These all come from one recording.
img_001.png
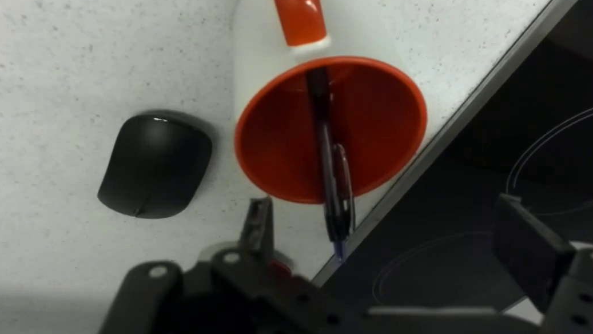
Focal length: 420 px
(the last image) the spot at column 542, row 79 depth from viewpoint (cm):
28.7
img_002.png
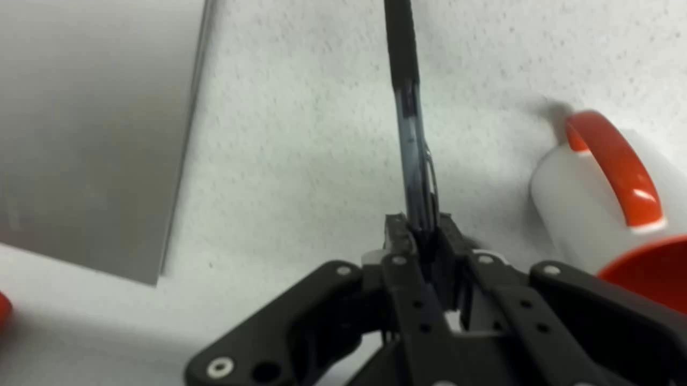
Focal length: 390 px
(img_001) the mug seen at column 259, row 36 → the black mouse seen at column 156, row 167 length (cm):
14.9
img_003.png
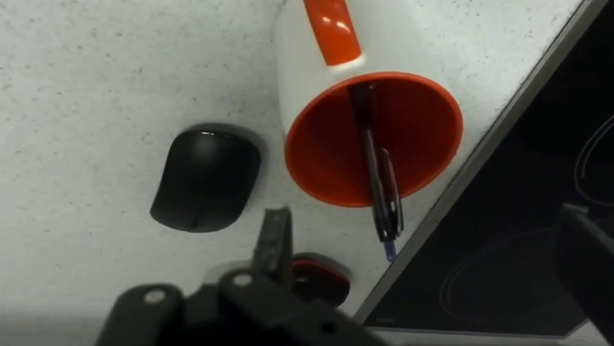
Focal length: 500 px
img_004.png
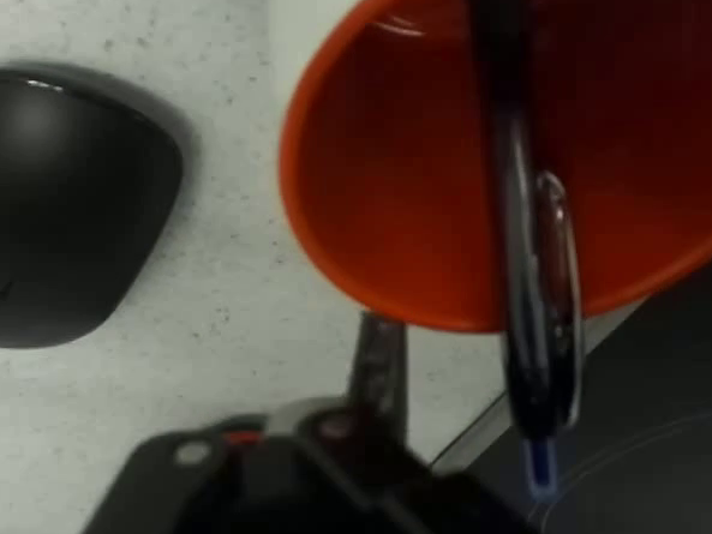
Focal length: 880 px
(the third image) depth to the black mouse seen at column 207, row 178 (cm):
34.5
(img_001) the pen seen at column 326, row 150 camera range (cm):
20.3
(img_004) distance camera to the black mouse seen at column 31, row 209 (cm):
23.4
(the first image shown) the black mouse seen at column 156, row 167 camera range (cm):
28.6
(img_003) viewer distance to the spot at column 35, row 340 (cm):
51.9
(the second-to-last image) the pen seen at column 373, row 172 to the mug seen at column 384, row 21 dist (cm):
7.3
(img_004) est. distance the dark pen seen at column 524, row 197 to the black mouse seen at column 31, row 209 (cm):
13.8
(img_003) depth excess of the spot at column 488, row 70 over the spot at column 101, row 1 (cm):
5.5
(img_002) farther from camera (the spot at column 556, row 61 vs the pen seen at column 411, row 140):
spot at column 556, row 61
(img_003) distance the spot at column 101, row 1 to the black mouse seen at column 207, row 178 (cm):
12.8
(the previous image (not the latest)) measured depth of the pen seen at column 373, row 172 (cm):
25.2
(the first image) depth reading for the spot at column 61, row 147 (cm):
29.1
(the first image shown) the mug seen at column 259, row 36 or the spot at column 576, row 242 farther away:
spot at column 576, row 242
